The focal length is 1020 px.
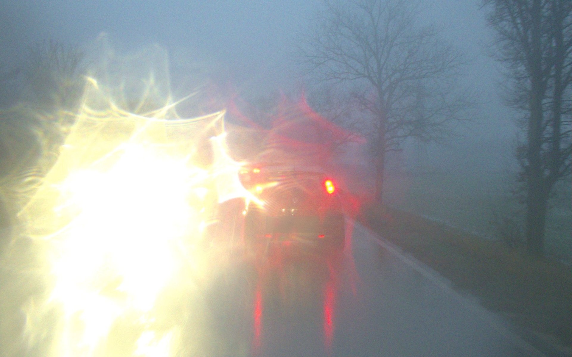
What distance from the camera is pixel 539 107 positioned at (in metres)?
24.4

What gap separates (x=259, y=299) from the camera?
1591 centimetres

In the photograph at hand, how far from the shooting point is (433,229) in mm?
22335

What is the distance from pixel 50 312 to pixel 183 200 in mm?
15687

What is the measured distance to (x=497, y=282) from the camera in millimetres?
12425

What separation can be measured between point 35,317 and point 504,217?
17.2 m

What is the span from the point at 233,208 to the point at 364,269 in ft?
7.30

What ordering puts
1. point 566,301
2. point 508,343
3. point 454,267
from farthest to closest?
point 454,267 → point 566,301 → point 508,343

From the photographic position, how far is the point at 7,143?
3766 centimetres

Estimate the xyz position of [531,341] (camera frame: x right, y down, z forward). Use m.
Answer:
(2.11, 1.41, 8.73)

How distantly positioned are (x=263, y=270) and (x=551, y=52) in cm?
1201

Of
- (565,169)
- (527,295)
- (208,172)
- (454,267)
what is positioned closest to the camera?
(527,295)

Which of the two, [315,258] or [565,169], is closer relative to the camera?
[315,258]

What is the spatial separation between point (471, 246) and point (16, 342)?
9.99 m

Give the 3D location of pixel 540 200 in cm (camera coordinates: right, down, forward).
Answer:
(626, 63, 2488)

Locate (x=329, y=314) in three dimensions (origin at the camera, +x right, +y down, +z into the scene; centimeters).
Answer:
(71, 216, 1586)

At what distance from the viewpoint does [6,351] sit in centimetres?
802

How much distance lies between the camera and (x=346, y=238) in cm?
1585

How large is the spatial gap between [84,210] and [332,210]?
1111 centimetres

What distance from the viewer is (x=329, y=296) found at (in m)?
15.9

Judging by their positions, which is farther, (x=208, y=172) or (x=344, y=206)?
(x=208, y=172)

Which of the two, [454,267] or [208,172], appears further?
[208,172]

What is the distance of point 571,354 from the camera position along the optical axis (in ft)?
27.3
